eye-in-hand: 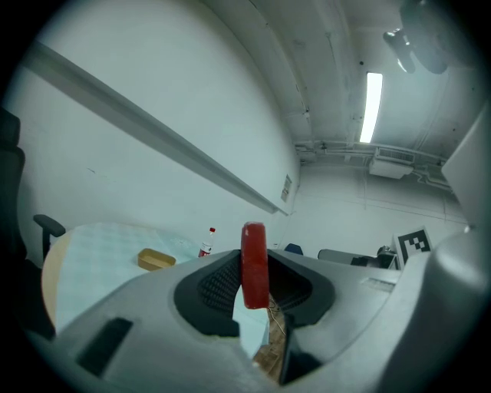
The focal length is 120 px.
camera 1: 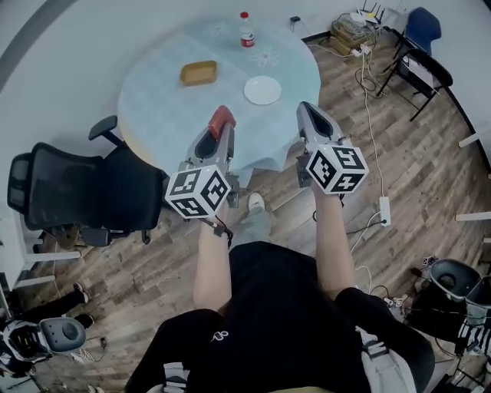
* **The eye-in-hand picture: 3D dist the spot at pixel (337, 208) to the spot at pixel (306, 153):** 5 ft
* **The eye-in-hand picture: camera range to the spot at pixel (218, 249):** 5 ft
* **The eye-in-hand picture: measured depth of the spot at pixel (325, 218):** 8 ft
